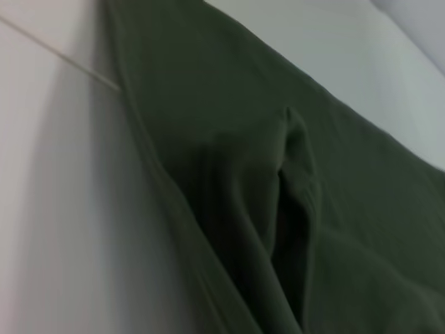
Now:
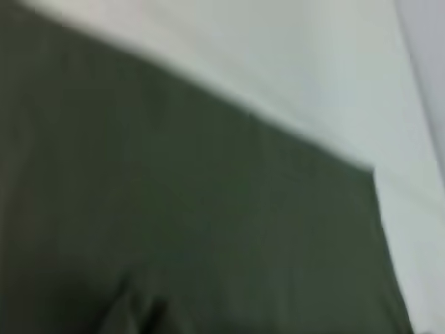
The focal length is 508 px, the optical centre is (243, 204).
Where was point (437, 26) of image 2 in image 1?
out of view
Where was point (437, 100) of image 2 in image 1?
out of view
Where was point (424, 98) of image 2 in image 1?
out of view
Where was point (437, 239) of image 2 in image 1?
out of view
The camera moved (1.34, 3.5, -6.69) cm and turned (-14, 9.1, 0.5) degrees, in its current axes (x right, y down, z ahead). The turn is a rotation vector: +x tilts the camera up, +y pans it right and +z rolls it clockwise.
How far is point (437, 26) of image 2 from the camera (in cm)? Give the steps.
Match in image 1: out of view, so can't triangulate
Depth by eye ≈ 107.1 cm
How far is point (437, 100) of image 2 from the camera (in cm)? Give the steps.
Match in image 1: out of view, so can't triangulate
Depth by eye ≈ 104.5 cm
